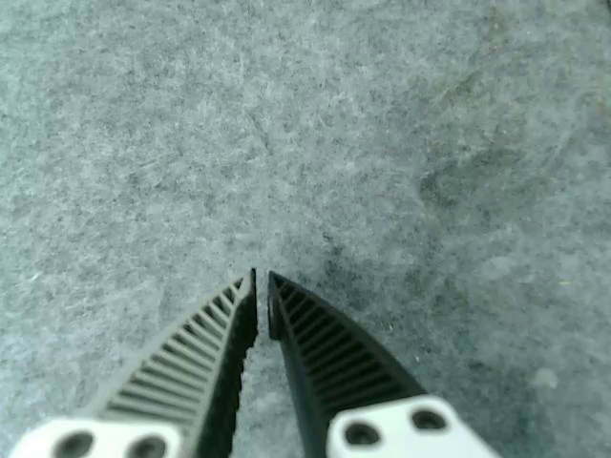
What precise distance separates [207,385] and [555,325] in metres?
0.130

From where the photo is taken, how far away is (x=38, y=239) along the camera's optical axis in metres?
0.179

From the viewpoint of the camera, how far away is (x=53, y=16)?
7.71 inches

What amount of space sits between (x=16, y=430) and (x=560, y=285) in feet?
0.708

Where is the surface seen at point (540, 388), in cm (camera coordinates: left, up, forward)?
(-8.4, -5.5, 15.3)

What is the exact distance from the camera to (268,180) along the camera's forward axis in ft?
0.571

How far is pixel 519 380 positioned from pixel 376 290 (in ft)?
0.193

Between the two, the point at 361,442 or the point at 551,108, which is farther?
the point at 551,108

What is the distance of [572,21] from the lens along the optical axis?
6.96 inches

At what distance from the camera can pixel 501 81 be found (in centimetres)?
17.4

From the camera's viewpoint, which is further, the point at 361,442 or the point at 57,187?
the point at 57,187

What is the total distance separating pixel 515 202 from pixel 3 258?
8.16 inches

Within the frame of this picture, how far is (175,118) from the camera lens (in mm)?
182

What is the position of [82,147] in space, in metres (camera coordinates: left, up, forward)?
(0.094, 0.036, 0.184)

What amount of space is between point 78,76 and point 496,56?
0.178m

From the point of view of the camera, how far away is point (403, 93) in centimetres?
17.6

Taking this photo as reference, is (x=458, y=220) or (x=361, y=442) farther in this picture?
(x=458, y=220)

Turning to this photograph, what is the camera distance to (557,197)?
6.46 inches

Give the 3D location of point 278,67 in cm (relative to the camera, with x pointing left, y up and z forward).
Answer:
(1.1, 7.0, 18.2)

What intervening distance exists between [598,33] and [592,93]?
0.091 feet

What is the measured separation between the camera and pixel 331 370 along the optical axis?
0.094 meters
